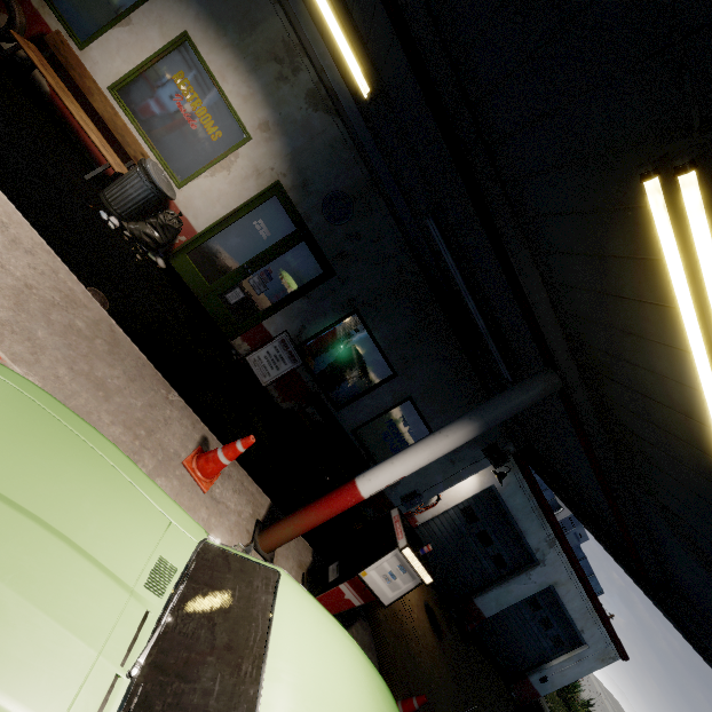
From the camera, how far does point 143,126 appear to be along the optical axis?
20.4ft

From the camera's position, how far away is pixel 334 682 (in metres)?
2.05

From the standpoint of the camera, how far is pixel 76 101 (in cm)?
586

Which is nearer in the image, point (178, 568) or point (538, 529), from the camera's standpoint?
point (178, 568)

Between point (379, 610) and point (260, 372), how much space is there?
503 centimetres

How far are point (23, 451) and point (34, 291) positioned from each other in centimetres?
236

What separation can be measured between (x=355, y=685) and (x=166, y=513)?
1.56 meters

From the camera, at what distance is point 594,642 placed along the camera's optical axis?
12.6m

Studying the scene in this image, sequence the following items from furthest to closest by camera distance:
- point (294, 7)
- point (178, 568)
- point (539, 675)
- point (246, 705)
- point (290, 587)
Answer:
1. point (539, 675)
2. point (294, 7)
3. point (290, 587)
4. point (178, 568)
5. point (246, 705)

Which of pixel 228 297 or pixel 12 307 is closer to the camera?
pixel 12 307

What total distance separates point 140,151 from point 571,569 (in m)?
15.4

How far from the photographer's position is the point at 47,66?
560 centimetres

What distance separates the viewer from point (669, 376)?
102 inches

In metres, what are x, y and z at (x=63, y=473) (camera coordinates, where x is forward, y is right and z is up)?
(1.86, -1.48, -0.59)

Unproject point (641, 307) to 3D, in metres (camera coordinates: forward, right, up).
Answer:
(2.47, 1.93, 0.33)

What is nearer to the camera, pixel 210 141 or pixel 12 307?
pixel 12 307

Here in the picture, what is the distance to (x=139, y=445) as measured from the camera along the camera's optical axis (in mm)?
3487

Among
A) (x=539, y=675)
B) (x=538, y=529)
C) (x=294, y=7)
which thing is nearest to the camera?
(x=294, y=7)

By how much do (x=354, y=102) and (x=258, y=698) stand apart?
7336 mm

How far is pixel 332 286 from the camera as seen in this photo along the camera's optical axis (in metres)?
7.24

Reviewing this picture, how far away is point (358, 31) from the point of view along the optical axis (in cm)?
432

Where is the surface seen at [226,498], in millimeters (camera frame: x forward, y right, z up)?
(4225, -1500, -1645)

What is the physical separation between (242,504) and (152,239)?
4.67 metres
